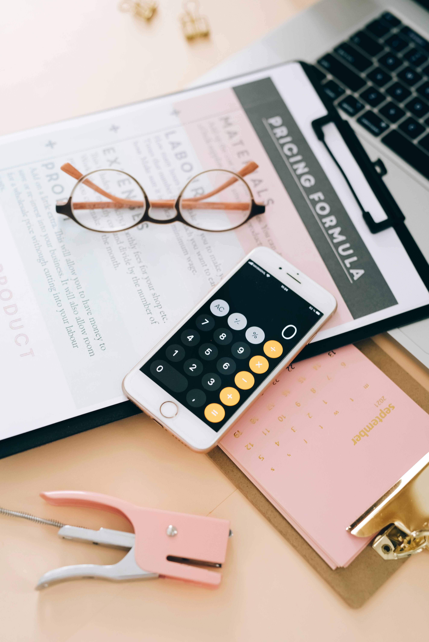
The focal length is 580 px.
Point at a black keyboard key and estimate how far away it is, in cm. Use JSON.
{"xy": [341, 72], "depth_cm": 45.1}
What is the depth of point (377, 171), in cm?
42.7
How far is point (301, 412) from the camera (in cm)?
36.8
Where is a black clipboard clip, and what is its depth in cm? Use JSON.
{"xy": [366, 170], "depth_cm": 42.1}
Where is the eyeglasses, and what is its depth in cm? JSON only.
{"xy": [135, 204], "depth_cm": 40.3}
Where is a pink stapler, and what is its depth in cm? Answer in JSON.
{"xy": [146, 542], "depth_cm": 33.2}
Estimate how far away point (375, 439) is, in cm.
36.6
